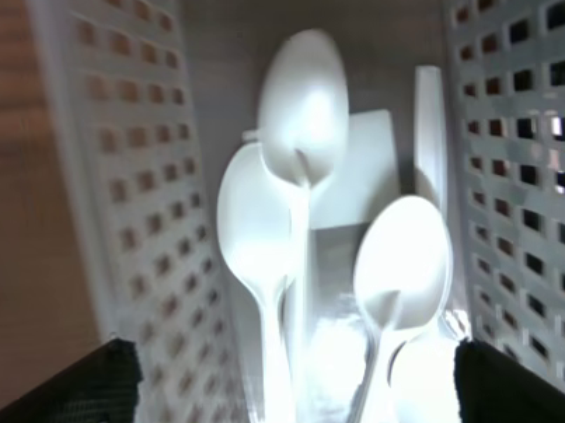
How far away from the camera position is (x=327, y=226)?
19.6cm

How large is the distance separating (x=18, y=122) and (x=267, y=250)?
0.12m

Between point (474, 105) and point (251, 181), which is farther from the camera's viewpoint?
point (251, 181)

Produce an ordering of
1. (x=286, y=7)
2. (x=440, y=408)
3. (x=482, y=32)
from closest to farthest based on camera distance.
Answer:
(x=482, y=32), (x=286, y=7), (x=440, y=408)

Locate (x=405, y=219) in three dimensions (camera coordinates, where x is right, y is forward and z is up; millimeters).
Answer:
(52, 192, -3)

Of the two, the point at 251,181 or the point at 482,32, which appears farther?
the point at 251,181

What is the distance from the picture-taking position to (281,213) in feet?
0.64

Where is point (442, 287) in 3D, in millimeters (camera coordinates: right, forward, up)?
(68, 191, -32)

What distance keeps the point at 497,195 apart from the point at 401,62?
0.06 meters

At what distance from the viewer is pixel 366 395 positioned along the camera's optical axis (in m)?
0.21

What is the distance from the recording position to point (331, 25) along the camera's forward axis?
0.592 feet

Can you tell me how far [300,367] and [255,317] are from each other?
3.1 centimetres

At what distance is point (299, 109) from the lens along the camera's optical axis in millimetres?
184

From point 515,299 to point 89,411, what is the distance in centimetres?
14.5

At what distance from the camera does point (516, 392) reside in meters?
0.07

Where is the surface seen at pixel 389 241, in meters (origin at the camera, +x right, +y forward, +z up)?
(0.045, 0.193, -0.013)

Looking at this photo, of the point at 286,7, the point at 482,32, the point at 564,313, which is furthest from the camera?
the point at 286,7

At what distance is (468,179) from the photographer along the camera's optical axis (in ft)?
0.60

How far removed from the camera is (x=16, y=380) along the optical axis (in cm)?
22.4

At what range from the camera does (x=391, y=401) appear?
8.23 inches

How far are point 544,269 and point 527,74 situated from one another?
6.1cm

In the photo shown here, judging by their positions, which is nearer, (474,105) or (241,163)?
(474,105)

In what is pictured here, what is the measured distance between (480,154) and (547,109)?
0.153ft
